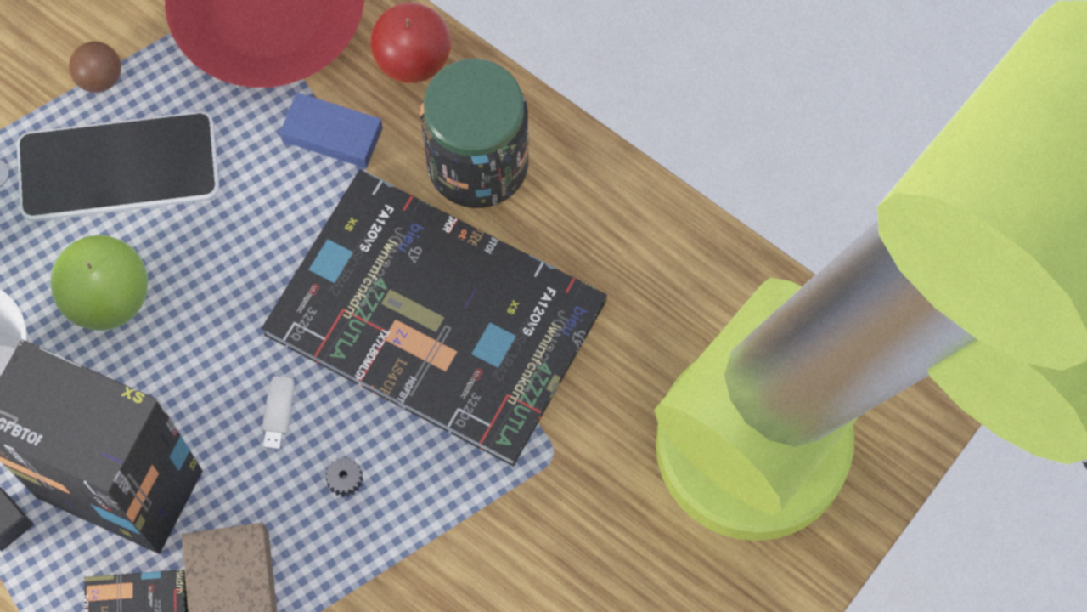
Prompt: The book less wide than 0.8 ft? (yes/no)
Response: Yes.

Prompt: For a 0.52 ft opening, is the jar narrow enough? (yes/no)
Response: Yes.

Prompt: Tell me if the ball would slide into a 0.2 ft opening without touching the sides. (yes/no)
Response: Yes.

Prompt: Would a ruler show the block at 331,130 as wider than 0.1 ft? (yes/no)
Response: Yes.

